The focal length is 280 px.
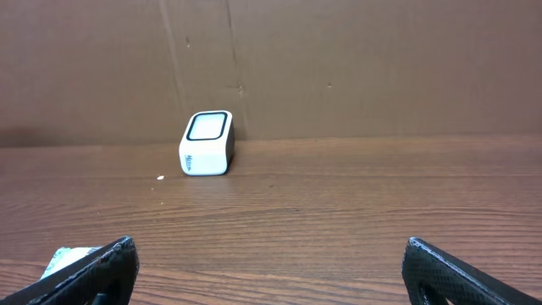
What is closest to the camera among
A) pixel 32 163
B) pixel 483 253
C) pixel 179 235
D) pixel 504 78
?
pixel 483 253

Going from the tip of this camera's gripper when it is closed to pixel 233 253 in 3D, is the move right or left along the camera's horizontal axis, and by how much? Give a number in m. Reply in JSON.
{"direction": "left", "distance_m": 0.043}

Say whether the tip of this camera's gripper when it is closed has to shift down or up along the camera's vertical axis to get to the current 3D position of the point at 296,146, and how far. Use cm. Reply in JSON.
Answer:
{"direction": "up", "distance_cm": 4.6}

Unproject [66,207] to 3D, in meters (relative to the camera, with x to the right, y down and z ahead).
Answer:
(-0.346, 0.097, 0.466)

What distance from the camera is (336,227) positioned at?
36.4 cm

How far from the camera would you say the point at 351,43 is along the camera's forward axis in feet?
1.773

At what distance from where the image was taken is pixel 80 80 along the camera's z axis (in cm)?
66.5

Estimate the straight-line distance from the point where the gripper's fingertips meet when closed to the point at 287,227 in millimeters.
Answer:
288

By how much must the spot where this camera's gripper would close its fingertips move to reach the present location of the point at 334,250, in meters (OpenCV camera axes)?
(0.079, 0.084, 0.234)

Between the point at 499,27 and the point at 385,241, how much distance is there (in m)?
0.458

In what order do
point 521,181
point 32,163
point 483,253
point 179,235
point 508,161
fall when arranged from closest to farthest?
1. point 483,253
2. point 179,235
3. point 521,181
4. point 508,161
5. point 32,163

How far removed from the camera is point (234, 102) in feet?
2.063

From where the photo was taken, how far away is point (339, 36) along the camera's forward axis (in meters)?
0.538

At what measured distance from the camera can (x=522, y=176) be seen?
0.425 m

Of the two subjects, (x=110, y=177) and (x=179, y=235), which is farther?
(x=110, y=177)

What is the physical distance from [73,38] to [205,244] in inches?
23.20

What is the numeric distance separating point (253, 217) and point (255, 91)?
31.1cm

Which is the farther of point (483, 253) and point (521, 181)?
point (521, 181)

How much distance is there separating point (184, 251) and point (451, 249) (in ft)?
1.056

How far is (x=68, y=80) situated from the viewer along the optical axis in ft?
2.196

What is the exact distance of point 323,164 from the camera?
0.519m

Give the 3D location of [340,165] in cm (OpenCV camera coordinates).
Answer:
(13.3, 2.7, 51.0)

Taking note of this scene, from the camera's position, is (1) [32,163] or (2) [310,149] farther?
(1) [32,163]

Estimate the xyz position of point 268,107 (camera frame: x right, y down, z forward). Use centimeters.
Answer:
(-0.1, -10.0, 62.2)

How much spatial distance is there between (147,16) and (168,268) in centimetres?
51.1

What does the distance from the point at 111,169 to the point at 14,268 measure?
257mm

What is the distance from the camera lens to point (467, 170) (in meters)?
0.456
